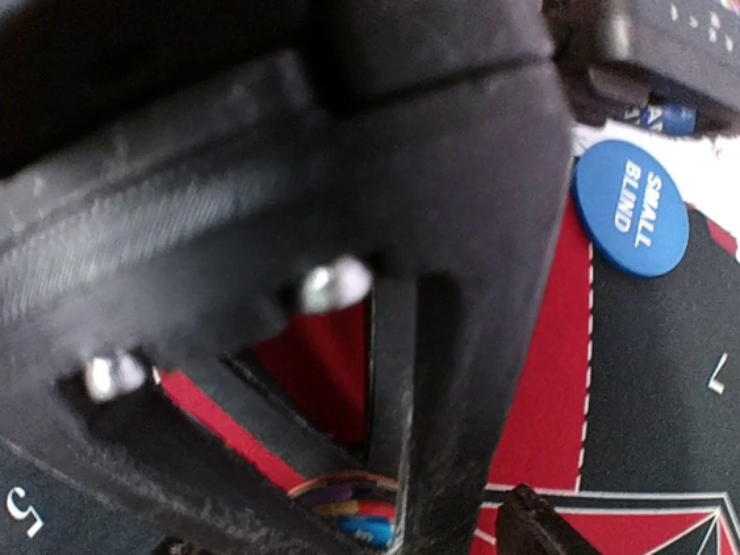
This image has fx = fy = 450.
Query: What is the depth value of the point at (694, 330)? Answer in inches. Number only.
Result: 4.9
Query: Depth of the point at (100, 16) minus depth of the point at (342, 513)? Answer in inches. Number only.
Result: -1.9
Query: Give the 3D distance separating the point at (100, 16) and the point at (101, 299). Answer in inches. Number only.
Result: 0.9
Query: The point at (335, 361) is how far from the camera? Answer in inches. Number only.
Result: 4.3
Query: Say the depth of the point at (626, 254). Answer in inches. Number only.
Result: 4.9
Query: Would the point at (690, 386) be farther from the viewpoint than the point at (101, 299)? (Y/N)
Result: Y
